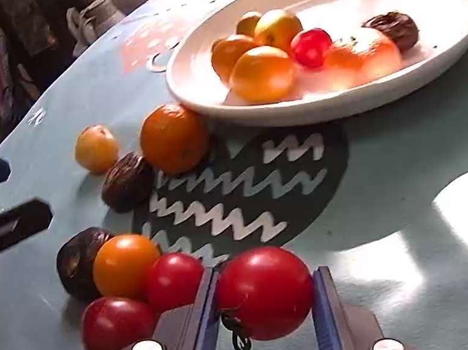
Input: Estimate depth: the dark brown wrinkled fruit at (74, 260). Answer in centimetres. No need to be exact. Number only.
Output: 20
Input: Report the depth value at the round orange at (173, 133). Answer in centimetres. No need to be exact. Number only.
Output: 23
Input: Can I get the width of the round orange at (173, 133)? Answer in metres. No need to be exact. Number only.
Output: 0.05
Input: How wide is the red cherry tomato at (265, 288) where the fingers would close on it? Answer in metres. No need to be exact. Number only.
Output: 0.03
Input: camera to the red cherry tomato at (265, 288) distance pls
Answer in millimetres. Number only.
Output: 109
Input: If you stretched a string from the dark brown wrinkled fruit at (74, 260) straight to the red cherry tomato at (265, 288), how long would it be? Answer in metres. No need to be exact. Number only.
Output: 0.14
